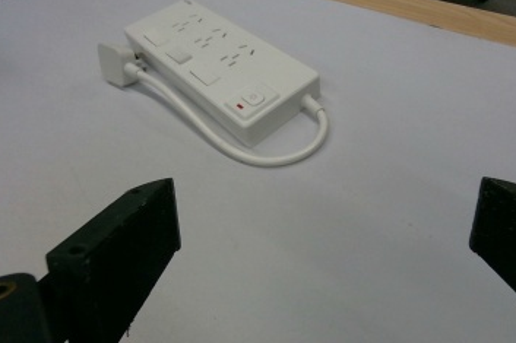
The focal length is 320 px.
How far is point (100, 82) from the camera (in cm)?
32.7
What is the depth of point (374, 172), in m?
0.239
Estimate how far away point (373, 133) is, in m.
0.262
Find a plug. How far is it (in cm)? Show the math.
Location: (117, 54)
Edges: (116, 46), (119, 85)
Apparent span = sqrt((119 - 116)^2 + (85 - 46)^2) = 39 px
Physical span: about 3.7 cm
Distance from the camera = focal length * physical span / apparent span = 320 * 3.7 / 39 = 30.4 cm
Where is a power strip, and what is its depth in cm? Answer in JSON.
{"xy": [241, 79], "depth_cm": 27.5}
